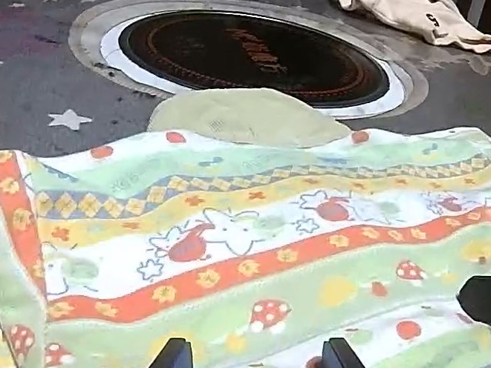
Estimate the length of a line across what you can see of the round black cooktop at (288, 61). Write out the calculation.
Actual span ≈ 23.8 cm
Endpoints: (120, 36), (387, 76)
Span in the image = √((387 − 120)² + (76 − 36)²) = 270 px
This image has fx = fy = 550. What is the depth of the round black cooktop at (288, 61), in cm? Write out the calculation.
Distance = focal length × actual span / span in the image = 550 × 23.8 / 270 = 48.5 cm
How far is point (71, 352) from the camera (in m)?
0.153
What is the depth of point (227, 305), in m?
0.182
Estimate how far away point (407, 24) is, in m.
0.605
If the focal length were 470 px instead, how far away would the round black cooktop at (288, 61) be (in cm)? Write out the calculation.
Distance = focal length × actual span / span in the image = 470 × 23.8 / 270 = 41.4 cm
